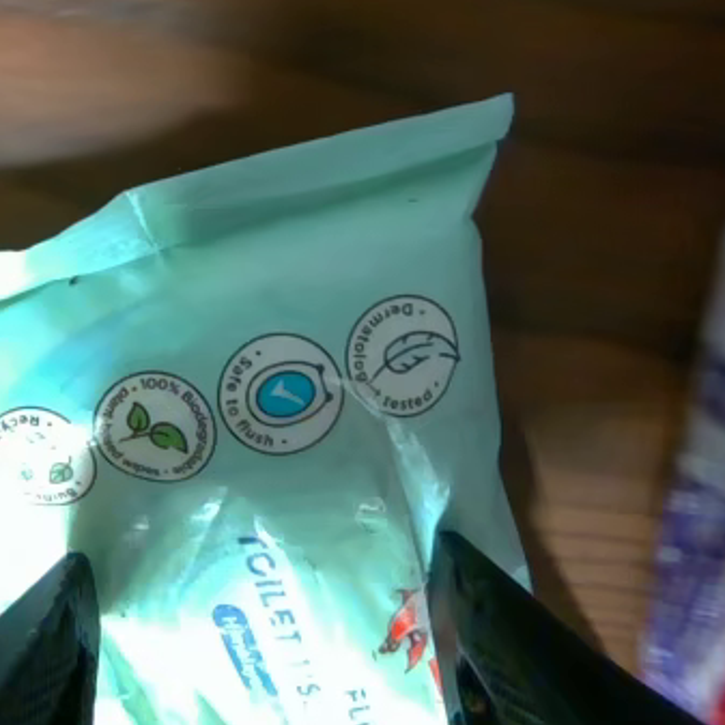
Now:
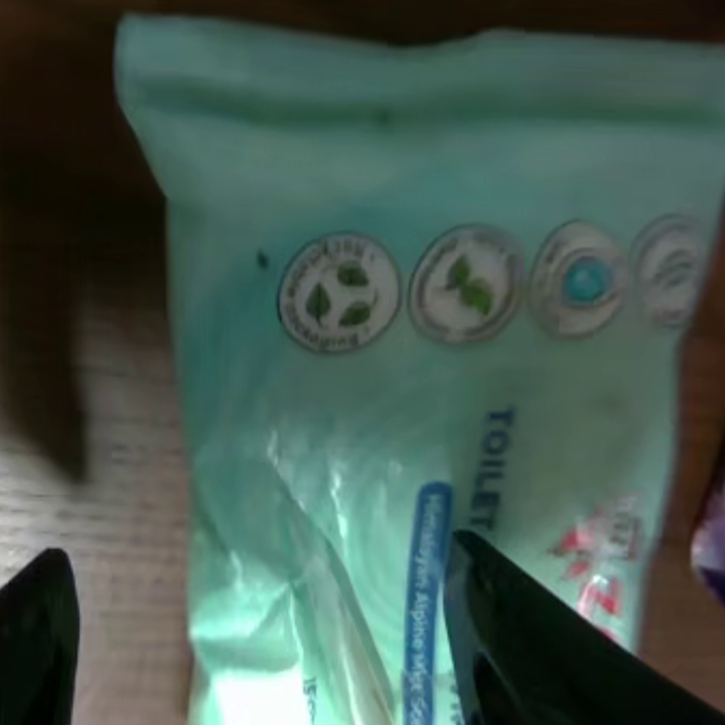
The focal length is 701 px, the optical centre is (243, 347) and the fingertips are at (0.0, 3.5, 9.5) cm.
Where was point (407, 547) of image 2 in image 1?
[231, 666]
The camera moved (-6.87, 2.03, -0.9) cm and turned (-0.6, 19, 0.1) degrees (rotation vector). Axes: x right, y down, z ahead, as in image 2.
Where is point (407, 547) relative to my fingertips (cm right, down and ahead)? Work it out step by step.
In image 1: (231, 666)
Lens distortion: small
Corrected for the turn = (231, 666) rotated by (0.6, -19, -0.1) degrees = (-11, 677)
Shift in x = -11 − 407 = -418 px
Pixels from centre = -11 − 243 = -254 px
Depth = (focal length × move right − pixels from centre × move ahead) ÷ shift = (701 × (-6.87) − (-254) × (-0.9)) ÷ (-418) = (-4815.87 − 228.6) ÷ (-418) = -5044.47 ÷ (-418) = 12.1 cm
Right of the camera = (x − centre x) × depth ÷ focal length = (407 − 243) × 12.1 ÷ 701 = 2.8 cm
Down from the camera = (y − centre y) × depth ÷ focal length = (547 − 347) × 12.1 ÷ 701 = 3.5 cm
Offset = (right, down, depth) − fingertips = (2.8, 3.5, 12.1) − (0.0, 3.5, 9.5) = (2.8, 0.0, 2.6) cm
Between the fingers? no
